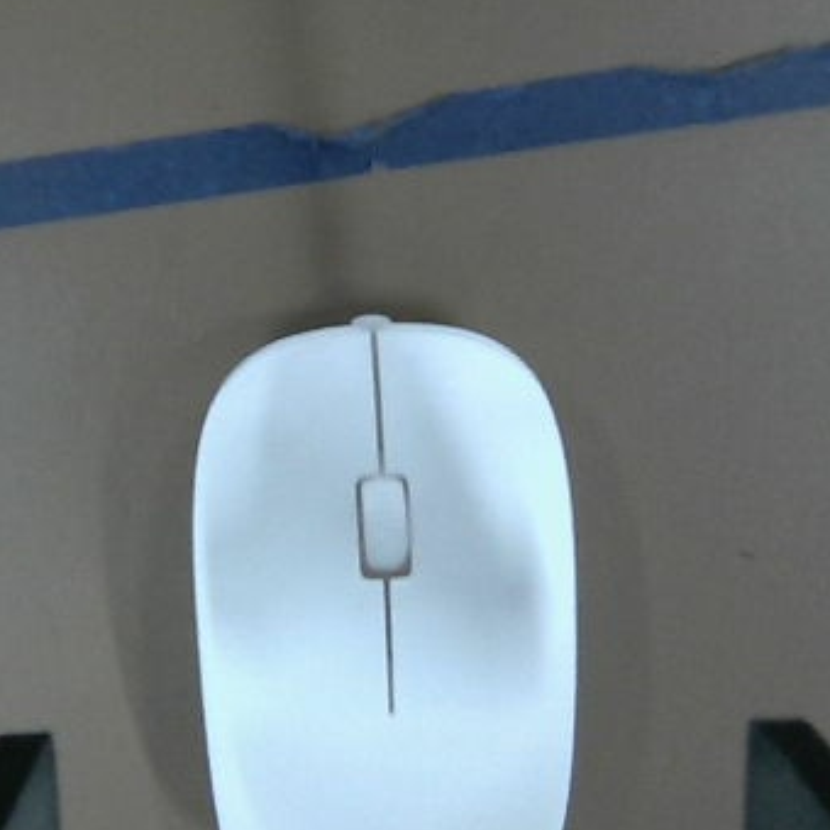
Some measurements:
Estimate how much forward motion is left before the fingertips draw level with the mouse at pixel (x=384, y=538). 17 mm
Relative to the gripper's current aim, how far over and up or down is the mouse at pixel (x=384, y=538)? Left 1 mm; up 27 mm
